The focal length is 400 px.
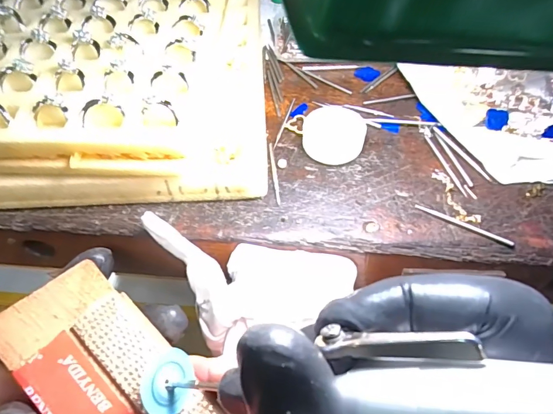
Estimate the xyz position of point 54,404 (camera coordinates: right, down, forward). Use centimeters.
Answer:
(-7.5, 6.7, 13.5)

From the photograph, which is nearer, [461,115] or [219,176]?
[219,176]

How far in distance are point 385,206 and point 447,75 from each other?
0.103m

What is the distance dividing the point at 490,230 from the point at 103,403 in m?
0.173

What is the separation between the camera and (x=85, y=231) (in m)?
0.190

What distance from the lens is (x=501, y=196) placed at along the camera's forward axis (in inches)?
7.58

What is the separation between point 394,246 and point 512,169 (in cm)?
7.6

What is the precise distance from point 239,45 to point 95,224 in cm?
14.8

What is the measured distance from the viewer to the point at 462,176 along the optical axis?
0.657 feet

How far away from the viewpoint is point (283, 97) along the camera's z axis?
24.2 cm

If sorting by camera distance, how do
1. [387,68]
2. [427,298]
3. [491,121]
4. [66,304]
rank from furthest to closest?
1. [387,68]
2. [491,121]
3. [66,304]
4. [427,298]

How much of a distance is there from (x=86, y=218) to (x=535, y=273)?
0.694 ft

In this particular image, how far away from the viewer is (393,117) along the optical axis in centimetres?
22.9

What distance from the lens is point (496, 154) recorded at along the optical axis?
8.05 inches

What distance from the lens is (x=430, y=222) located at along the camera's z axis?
185 millimetres

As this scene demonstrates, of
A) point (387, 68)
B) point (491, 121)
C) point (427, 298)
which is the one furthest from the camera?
point (387, 68)

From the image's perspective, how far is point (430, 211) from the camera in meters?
0.189

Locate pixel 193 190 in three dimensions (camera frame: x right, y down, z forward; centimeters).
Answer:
(-4.0, -0.8, 19.2)

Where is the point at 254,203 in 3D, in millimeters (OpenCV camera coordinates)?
(-11, -2, 196)

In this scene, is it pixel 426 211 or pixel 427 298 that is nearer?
pixel 427 298

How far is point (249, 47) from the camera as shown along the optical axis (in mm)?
266

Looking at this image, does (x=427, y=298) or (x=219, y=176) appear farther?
(x=219, y=176)

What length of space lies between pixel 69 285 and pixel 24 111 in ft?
0.279
